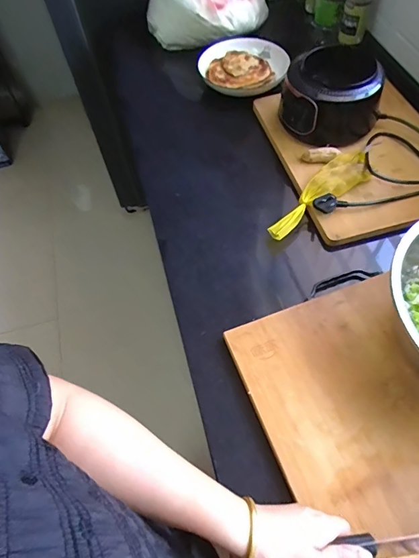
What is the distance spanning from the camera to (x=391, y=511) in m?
0.43

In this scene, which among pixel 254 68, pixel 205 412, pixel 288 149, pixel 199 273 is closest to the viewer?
pixel 205 412

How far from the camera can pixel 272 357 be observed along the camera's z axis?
52.9cm

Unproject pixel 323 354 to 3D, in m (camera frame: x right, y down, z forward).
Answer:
(0.153, 0.101, 0.526)

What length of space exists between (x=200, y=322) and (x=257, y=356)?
0.10m

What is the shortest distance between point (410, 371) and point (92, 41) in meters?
1.10

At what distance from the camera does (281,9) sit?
116.0cm

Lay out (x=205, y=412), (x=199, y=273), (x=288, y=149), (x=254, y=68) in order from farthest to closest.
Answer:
(x=254, y=68), (x=288, y=149), (x=199, y=273), (x=205, y=412)

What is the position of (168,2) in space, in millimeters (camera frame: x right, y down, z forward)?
(-94, -638, 908)

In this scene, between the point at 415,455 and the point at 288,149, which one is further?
the point at 288,149

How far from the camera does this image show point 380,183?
2.242 feet

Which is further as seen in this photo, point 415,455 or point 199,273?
point 199,273

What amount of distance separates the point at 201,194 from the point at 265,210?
11.2 cm

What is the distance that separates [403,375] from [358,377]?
57 millimetres

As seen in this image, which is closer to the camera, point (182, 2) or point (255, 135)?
point (255, 135)

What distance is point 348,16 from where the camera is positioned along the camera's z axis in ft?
2.79

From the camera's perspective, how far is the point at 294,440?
472 millimetres

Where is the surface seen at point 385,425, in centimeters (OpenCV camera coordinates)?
(21.3, 17.8, 47.8)

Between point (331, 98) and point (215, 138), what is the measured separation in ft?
0.72

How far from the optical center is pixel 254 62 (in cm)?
84.5

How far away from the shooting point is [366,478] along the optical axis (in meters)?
0.45

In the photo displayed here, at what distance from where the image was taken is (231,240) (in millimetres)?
651

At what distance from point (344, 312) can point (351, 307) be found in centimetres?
1.4
